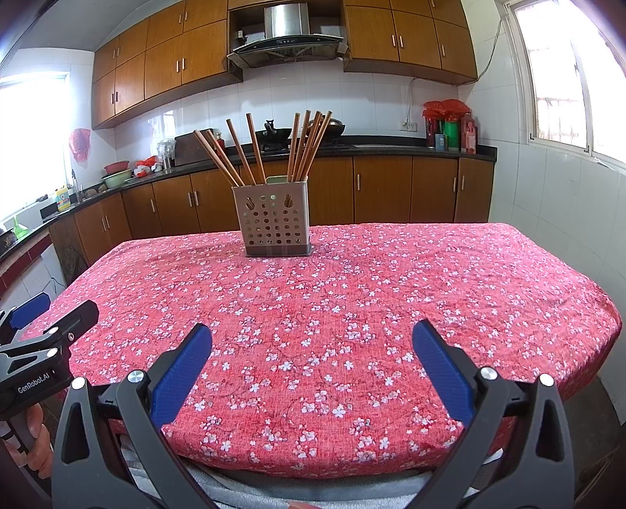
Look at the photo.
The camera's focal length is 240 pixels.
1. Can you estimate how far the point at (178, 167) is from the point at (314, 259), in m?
1.952m
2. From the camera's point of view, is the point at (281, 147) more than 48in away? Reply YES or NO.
YES
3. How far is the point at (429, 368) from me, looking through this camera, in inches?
3.4in
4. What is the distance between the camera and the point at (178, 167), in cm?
178.6cm
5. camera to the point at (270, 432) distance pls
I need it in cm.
16.5cm
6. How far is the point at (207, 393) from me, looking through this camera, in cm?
19.7cm
